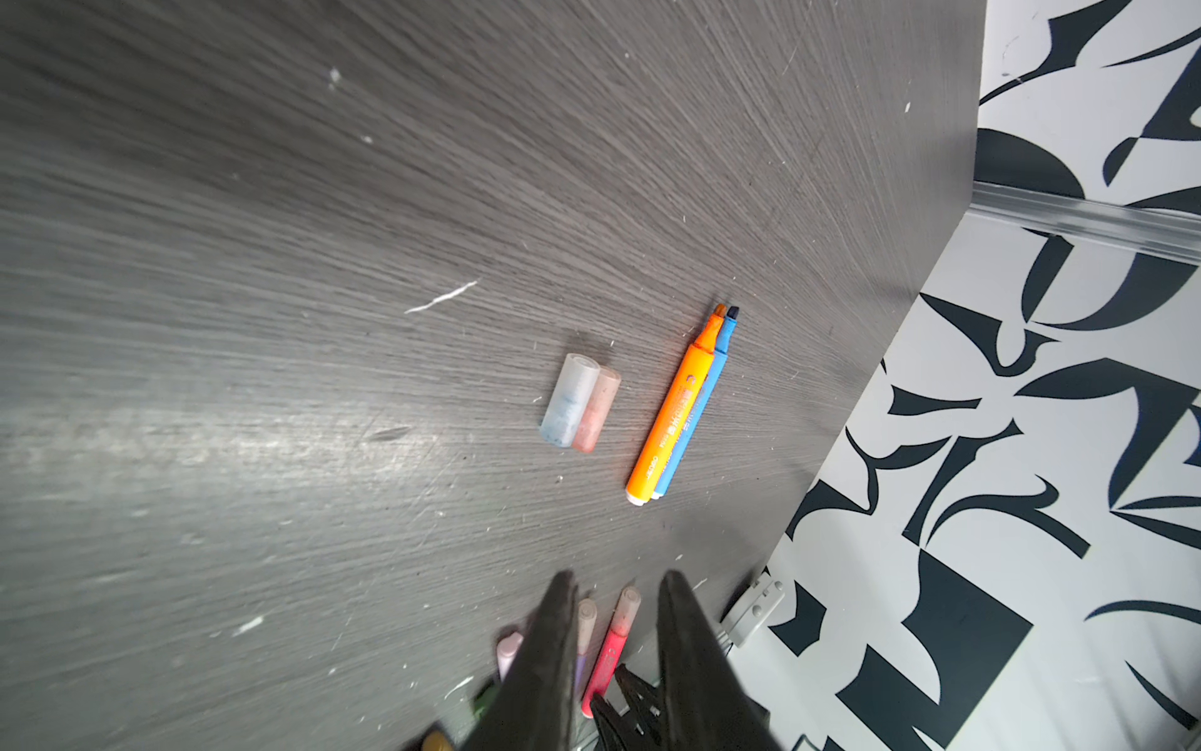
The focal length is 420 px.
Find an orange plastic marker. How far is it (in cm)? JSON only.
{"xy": [698, 358], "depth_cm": 23.8}
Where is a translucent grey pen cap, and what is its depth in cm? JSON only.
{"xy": [577, 377], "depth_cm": 17.4}
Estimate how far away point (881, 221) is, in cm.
38.1
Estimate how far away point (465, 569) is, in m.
0.194
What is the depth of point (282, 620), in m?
0.142
